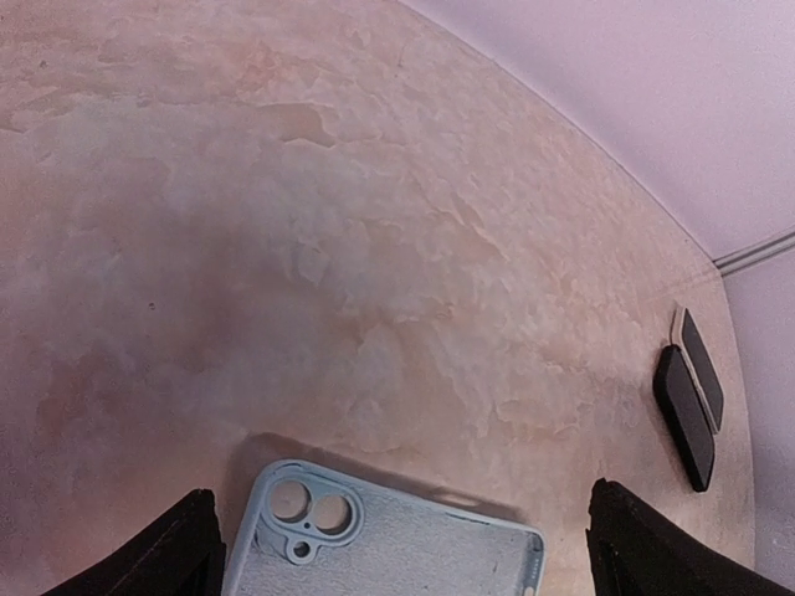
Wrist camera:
how far up or down should you move the gripper, in its own frame, to line up on the phone case seen at (401, 543)? (in millimetres) Return JSON. Count down as positive.
Answer: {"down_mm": 79}
Depth estimate for the phone case seen at (401, 543), please. (in millimetres) Return JSON.
Answer: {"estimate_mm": 166}
